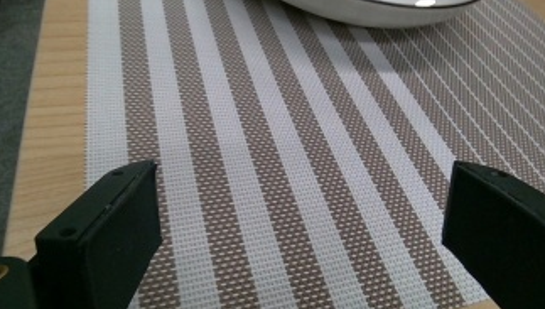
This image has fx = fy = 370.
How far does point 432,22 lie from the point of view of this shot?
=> The estimated depth of point 432,22 from the camera is 0.202 metres.
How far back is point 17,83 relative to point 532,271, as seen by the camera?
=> Point 17,83 is farther from the camera than point 532,271 by 0.972 metres.
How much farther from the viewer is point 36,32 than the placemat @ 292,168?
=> The depth gap between the placemat @ 292,168 and the farther point 36,32 is 1.042 metres.
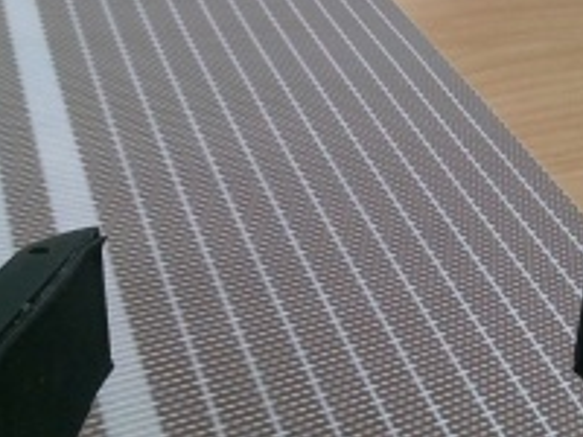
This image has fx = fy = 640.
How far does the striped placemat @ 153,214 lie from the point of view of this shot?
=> The estimated depth of the striped placemat @ 153,214 from the camera is 0.179 metres.
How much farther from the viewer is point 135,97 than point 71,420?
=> The depth gap between point 71,420 and the farther point 135,97 is 0.128 metres.
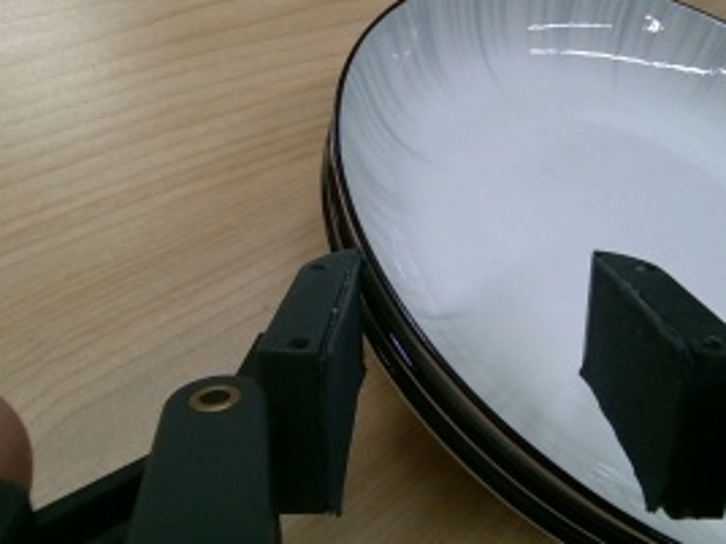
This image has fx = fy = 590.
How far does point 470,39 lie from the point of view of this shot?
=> The estimated depth of point 470,39 from the camera is 0.172 metres.
